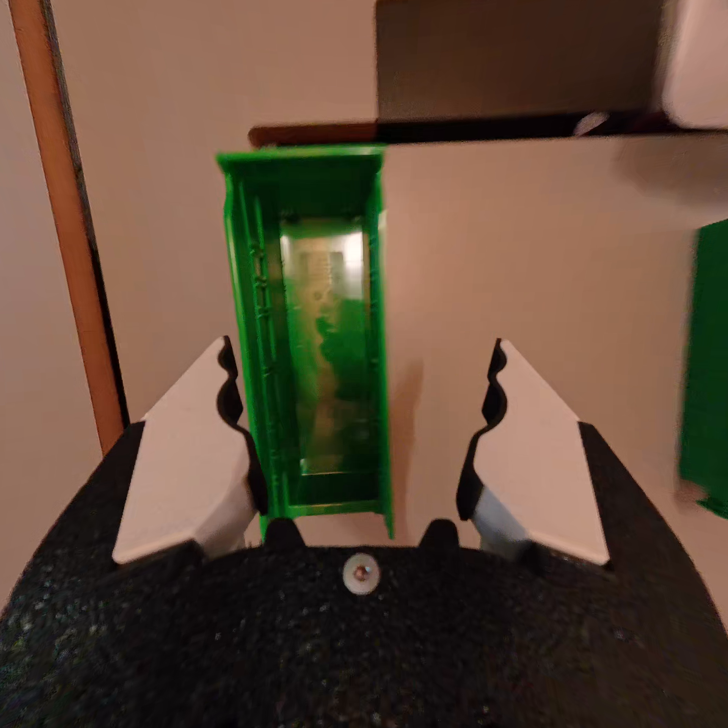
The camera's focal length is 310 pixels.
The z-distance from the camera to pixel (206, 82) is 27.0 cm.
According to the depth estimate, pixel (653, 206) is 29.8 cm from the camera.
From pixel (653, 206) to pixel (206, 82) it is 43.4 cm.
